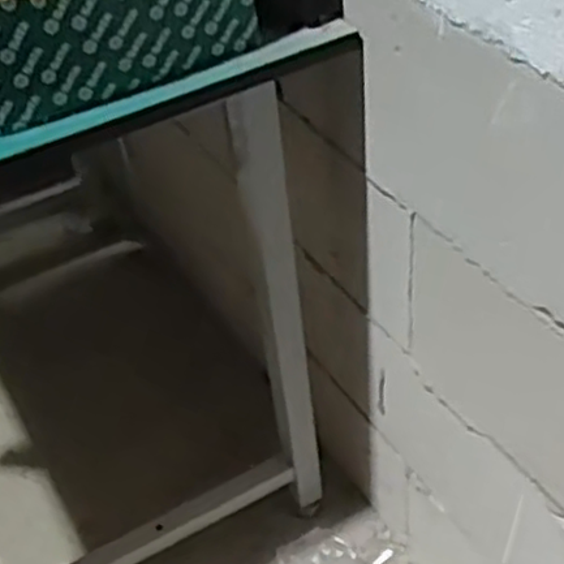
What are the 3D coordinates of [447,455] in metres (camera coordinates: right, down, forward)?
(0.183, 0.191, 0.948)

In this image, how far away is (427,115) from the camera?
74.1 cm

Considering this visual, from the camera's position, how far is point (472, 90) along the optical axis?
0.675 m

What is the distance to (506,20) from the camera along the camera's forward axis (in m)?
0.612

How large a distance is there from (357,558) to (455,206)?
0.596 m

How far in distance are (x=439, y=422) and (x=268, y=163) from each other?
1.078 ft

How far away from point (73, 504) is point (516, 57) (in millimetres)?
896

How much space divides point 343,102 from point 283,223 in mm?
144

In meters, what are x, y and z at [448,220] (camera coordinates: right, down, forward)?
(0.146, -0.053, 0.772)

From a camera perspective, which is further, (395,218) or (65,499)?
(65,499)

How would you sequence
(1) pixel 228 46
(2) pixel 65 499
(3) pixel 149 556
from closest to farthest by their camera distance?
(1) pixel 228 46 → (3) pixel 149 556 → (2) pixel 65 499

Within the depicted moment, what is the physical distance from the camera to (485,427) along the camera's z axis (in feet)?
2.782

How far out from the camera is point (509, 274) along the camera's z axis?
28.38 inches

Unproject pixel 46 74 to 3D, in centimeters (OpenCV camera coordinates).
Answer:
(-17.4, -15.2, 69.0)

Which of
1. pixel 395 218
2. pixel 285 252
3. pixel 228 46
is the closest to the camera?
pixel 228 46

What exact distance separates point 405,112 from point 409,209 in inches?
3.64

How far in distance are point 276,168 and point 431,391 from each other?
0.281 metres

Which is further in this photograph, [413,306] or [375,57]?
[413,306]

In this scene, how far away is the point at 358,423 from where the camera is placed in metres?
1.205

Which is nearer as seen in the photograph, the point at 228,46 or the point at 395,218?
the point at 228,46

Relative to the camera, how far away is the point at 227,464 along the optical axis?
4.119 feet

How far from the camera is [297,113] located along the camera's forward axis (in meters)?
0.929

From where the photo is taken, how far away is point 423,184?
788 millimetres
